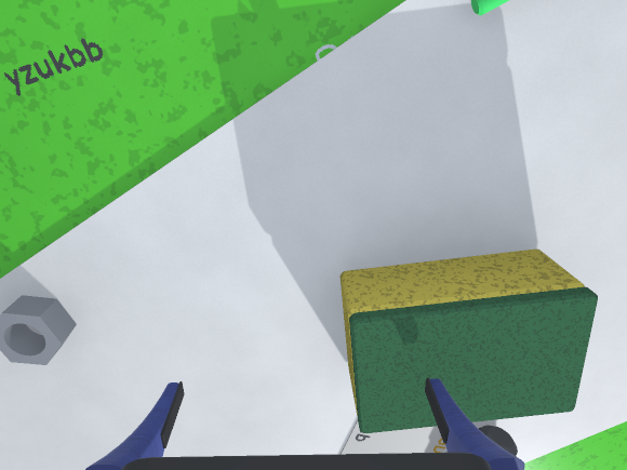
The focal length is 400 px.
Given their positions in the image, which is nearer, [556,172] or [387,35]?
[387,35]

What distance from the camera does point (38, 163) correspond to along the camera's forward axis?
15.4cm

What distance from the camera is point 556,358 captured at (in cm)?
15.3

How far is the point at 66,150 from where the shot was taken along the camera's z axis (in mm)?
153

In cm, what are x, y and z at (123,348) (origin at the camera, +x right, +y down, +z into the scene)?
(-8.9, 5.3, 18.8)

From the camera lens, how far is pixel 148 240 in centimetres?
16.7

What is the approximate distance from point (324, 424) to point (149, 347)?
9.9 cm

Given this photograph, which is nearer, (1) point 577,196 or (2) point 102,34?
(2) point 102,34

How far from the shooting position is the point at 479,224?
0.561ft

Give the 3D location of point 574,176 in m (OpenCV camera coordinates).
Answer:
(0.105, -0.023, 0.164)

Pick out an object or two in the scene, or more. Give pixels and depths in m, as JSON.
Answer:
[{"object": "sponge", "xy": [465, 337], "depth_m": 0.147}, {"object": "nut", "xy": [26, 339], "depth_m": 0.177}]

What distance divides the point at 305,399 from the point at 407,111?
0.146 metres

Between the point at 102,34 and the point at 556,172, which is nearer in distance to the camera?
the point at 102,34

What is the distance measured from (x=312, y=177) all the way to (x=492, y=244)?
0.083m

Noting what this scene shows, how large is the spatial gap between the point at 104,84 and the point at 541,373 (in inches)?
7.65

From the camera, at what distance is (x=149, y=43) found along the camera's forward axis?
13.9 cm

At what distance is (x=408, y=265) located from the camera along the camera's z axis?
0.569 ft

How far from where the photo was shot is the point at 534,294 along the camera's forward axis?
0.477 ft
